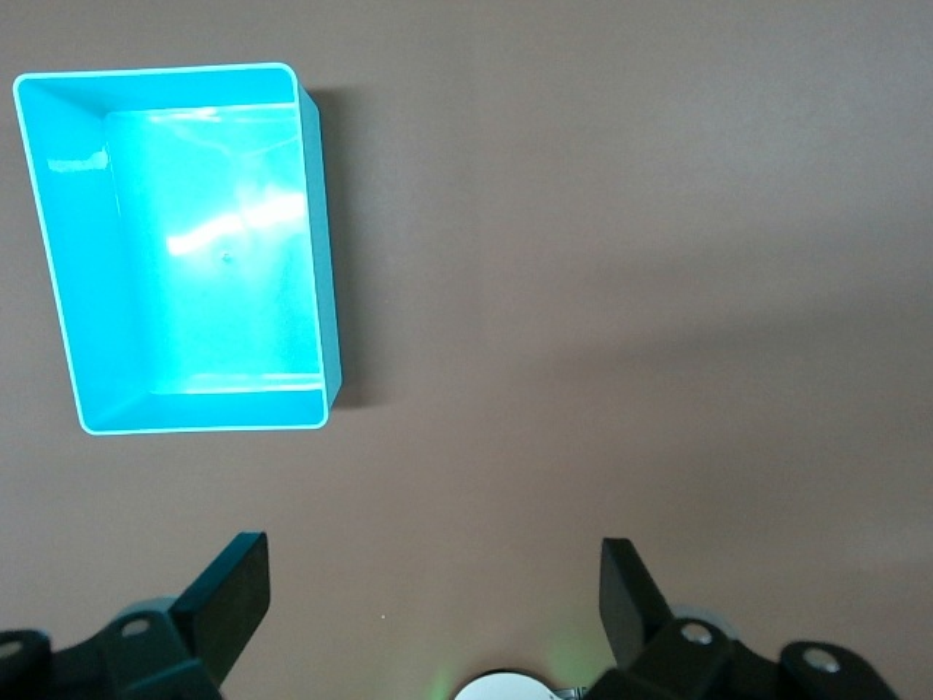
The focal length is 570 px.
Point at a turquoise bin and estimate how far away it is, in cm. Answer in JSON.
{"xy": [180, 175], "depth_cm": 58.4}
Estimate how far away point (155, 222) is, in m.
0.59
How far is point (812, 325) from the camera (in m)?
0.61
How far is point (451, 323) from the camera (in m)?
0.61
